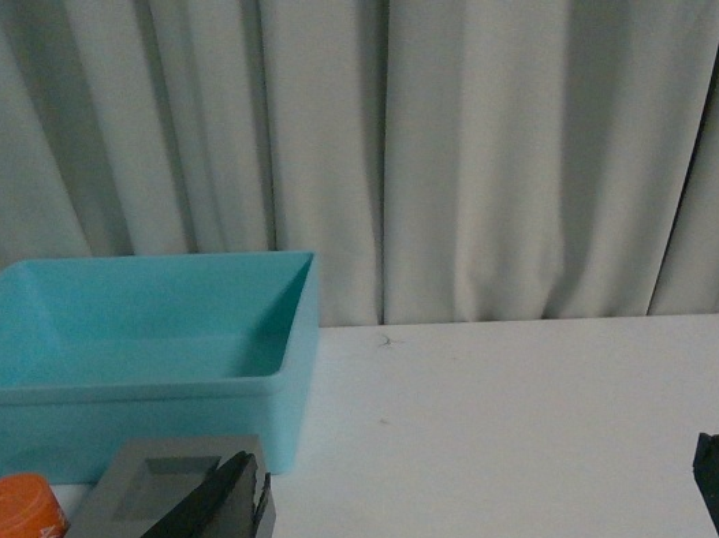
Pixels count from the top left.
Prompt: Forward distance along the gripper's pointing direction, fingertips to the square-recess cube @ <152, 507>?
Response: 6.5 in.

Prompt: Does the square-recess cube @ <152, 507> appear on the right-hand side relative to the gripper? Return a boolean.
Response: False

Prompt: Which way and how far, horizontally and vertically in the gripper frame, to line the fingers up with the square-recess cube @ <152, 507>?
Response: Left by 6.8 in, down by 7.8 in.

